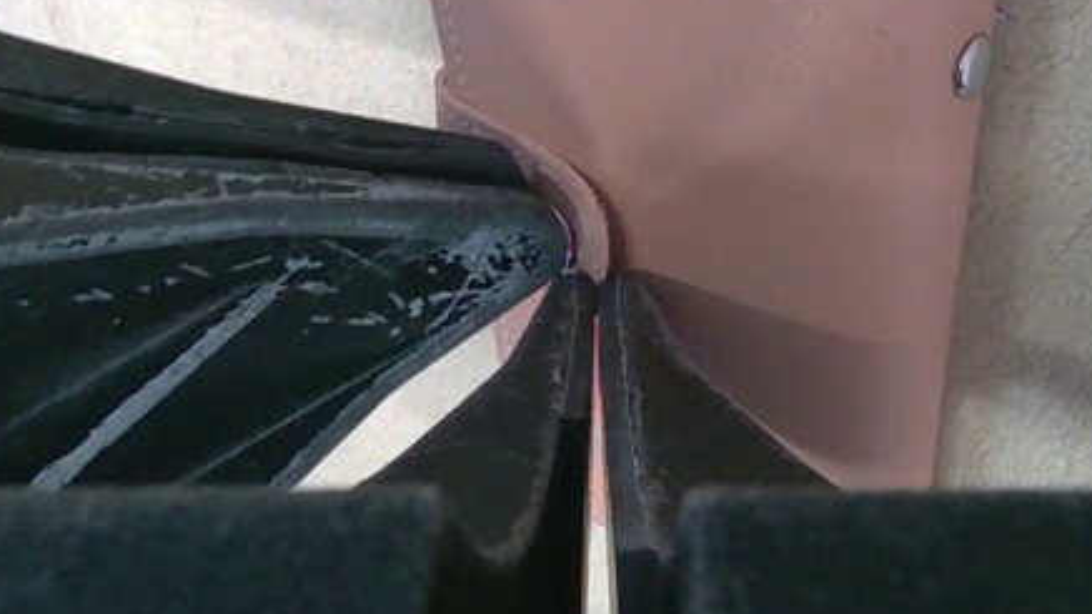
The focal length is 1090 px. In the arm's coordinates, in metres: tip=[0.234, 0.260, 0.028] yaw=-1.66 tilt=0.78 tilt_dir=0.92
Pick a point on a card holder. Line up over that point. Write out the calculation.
Card holder: pixel (717, 58)
Where the gripper would land: (689, 232)
Gap right in the picture ≈ 0.018 m
Gap up in the picture ≈ 0.040 m
Picture right, in the arm's axes = (cos(yaw), sin(yaw)) = (cos(-1.66), sin(-1.66)) = (-0.089, -0.996)
Picture up, in the arm's axes = (-sin(yaw), cos(yaw)) = (0.996, -0.089)
Move = gap right × picture right + gap up × picture up = 0.018 × (-0.089, -0.996) + 0.040 × (0.996, -0.089) = (0.038, -0.021) m
Goal = tip + move = (0.234, 0.260) + (0.038, -0.021) = (0.272, 0.239) m
Length of the move = √(0.038² + (-0.021)²) = 0.043 m
Lined up before the move (within 0.02 m)? 0.043 ≥ 0.02, so no
